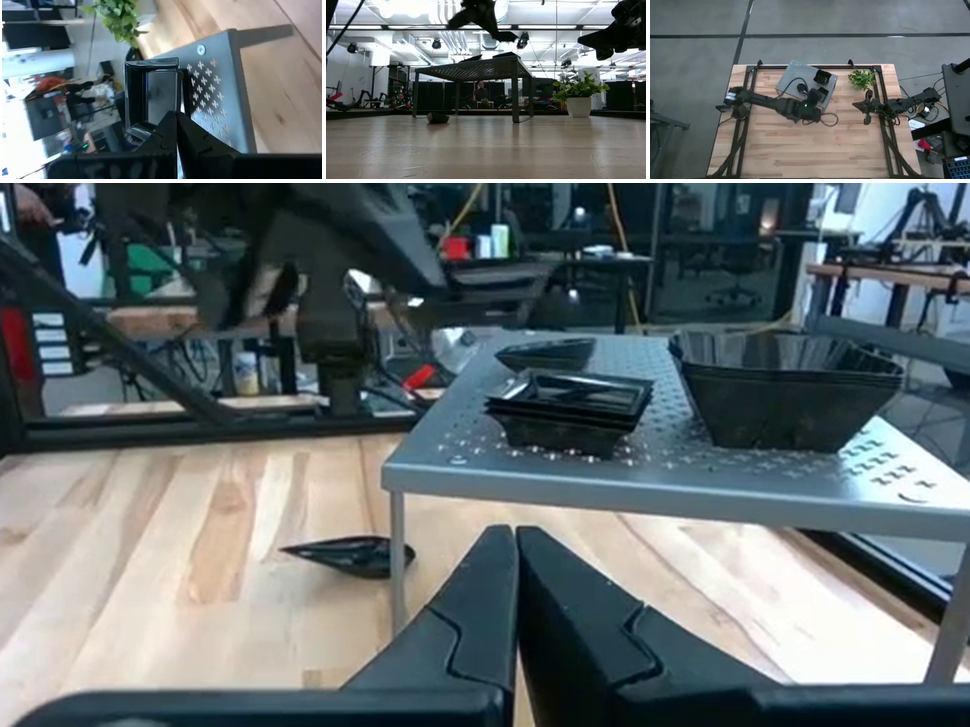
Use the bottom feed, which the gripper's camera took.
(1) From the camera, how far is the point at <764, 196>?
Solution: ~3452 millimetres
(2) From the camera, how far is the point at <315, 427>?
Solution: ~728 millimetres
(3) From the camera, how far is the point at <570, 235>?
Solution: ~3369 millimetres
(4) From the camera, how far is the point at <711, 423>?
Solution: ~270 millimetres
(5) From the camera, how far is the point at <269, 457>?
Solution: ~675 millimetres
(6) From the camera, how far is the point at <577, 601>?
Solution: ~78 millimetres
